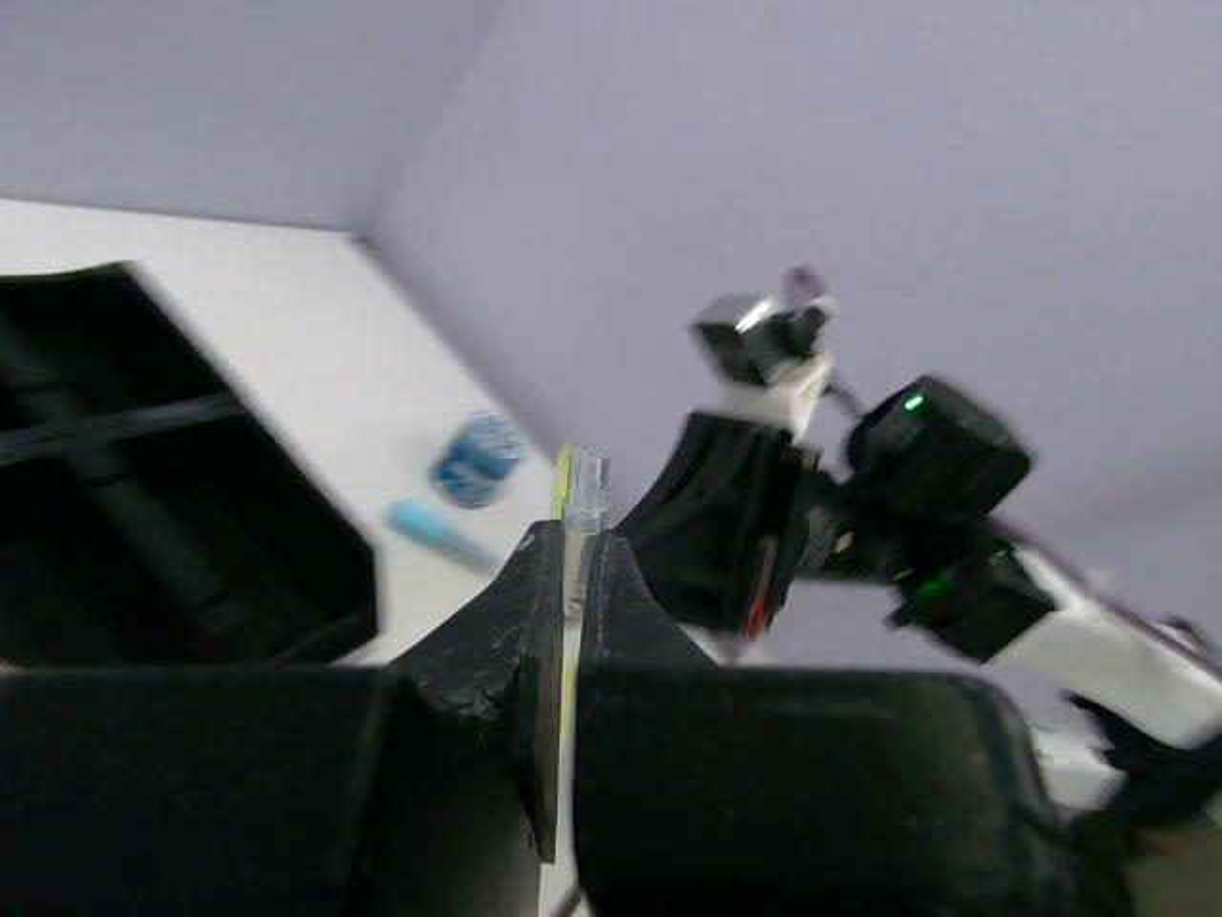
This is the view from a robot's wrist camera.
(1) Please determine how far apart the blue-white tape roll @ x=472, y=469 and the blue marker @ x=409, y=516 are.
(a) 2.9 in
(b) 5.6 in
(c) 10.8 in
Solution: (a)
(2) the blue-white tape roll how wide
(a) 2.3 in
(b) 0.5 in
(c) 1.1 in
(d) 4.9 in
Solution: (a)
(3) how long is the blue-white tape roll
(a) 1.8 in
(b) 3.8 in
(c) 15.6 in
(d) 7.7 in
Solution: (b)
